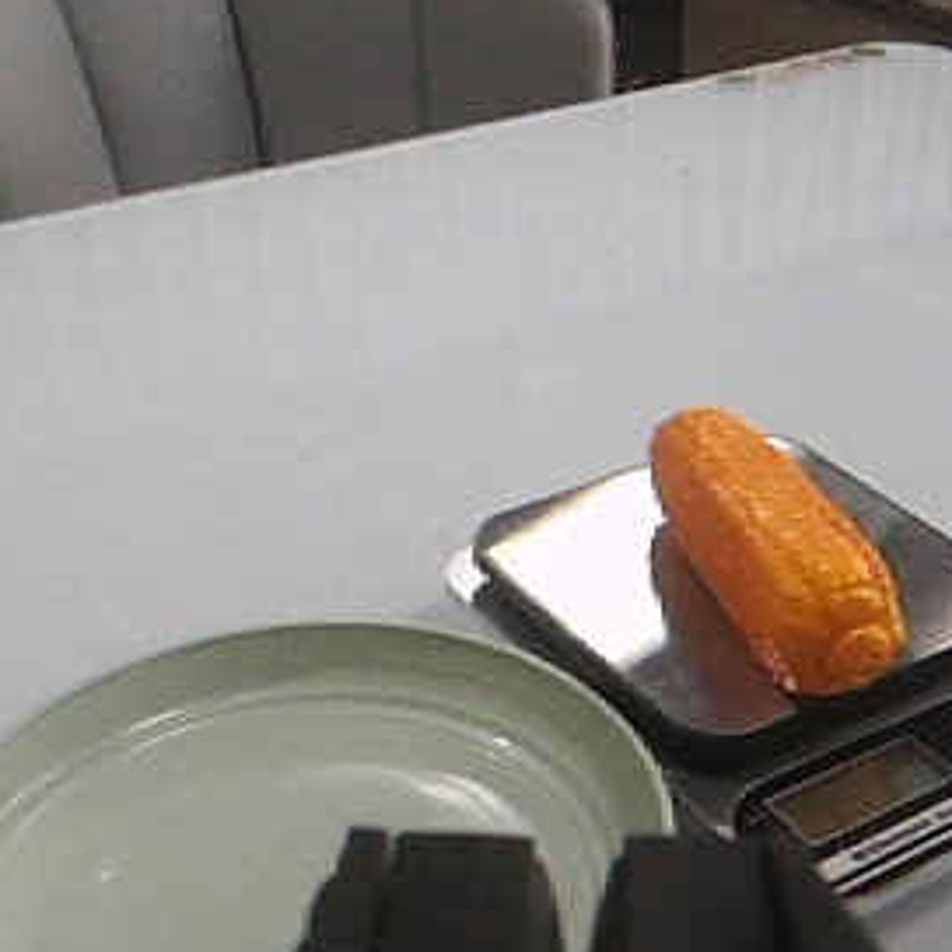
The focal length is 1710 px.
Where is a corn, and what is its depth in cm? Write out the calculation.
Location: (792, 568)
Opposite edges: (713, 589), (836, 503)
Size in the image = √((836 - 713)² + (589 - 503)²) = 150 px
Physical size ≈ 4.4 cm
Distance from the camera = focal length × physical size / size in the image = 1710 × 4.4 / 150 = 50.2 cm
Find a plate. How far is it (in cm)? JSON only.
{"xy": [106, 901], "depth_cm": 45.9}
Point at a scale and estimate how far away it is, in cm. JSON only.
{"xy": [915, 771], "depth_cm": 48.4}
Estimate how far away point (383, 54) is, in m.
1.272
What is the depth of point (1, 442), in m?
0.699
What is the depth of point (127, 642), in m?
0.579
